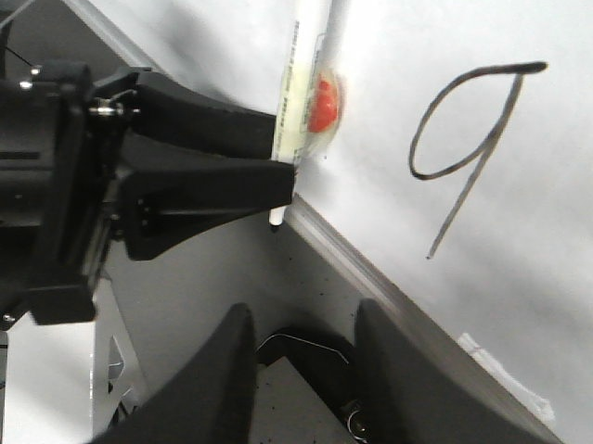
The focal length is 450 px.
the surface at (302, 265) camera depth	0.99 m
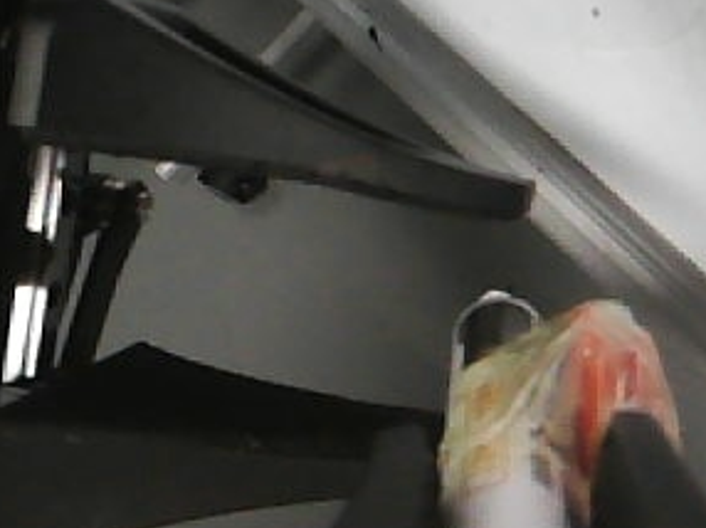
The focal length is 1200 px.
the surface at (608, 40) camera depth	0.22 m
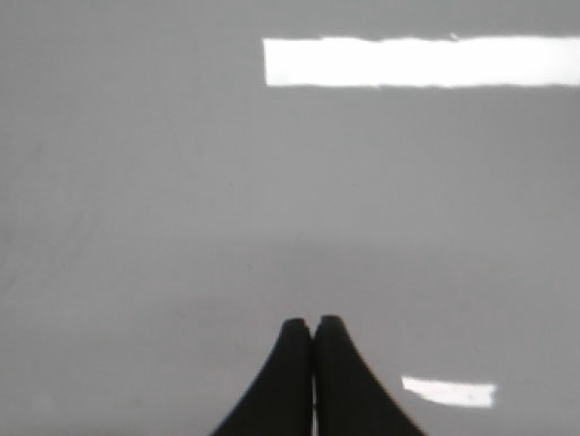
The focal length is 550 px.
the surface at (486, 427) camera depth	0.17 m
